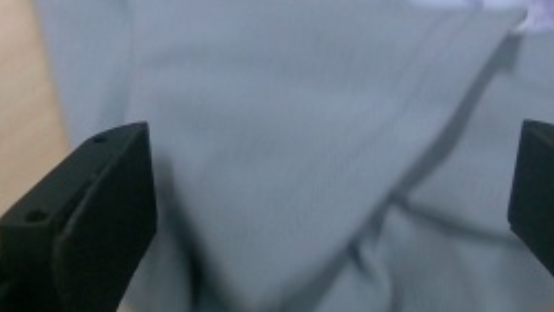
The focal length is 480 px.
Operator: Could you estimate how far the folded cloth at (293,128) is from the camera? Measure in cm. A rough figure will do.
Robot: ~11 cm
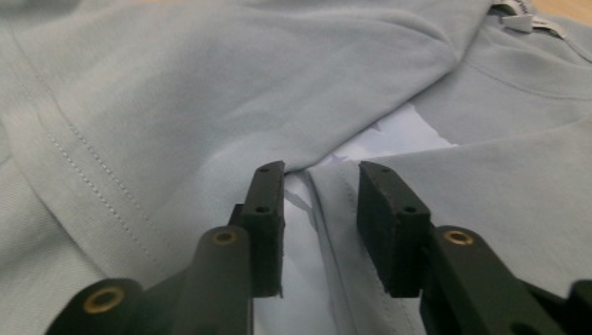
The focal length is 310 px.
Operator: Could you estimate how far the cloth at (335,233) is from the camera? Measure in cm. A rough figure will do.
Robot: ~10 cm
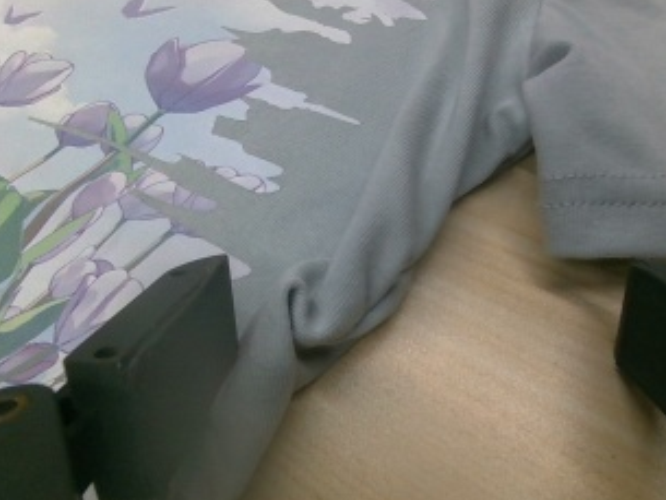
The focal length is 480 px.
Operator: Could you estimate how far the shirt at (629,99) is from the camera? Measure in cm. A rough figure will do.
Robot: ~10 cm
